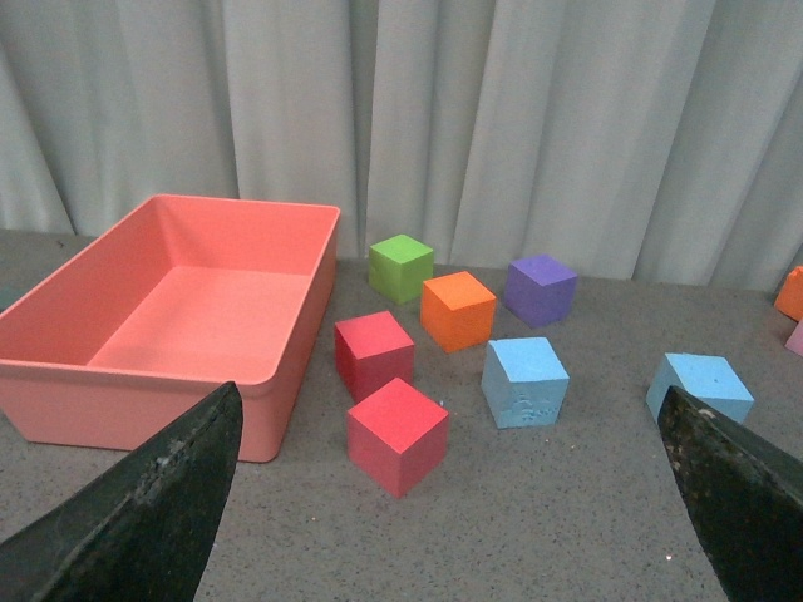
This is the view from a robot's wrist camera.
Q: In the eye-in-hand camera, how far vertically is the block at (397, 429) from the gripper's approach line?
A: down: 8.2 inches
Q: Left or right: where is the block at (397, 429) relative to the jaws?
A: left
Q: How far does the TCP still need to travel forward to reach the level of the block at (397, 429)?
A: ~8.3 inches
